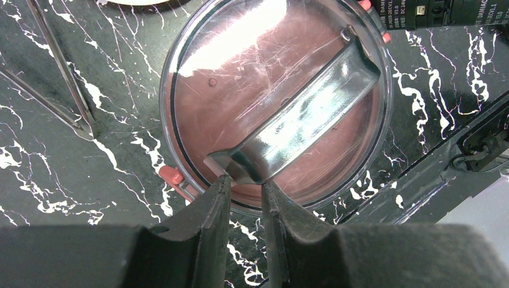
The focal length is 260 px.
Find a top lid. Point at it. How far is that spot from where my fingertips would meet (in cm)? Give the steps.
Where the fingertips would meet: pixel (245, 177), depth ≈ 14.9 cm
Top lid: pixel (276, 71), depth ≈ 15.0 cm
Ahead = object depth - fingertip depth = 15.0 - 14.9 = 0.1 cm
Right of the fingertips ≈ 1.8 cm
Down from the fingertips ≈ -6.1 cm
Straight-line distance = sqrt(ahead^2 + right^2 + down^2) = sqrt(0.1^2 + 1.8^2 + (-6.1)^2) = 6.4 cm
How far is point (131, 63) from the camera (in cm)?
29.1
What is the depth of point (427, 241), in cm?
3.3
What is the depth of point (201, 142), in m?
0.150
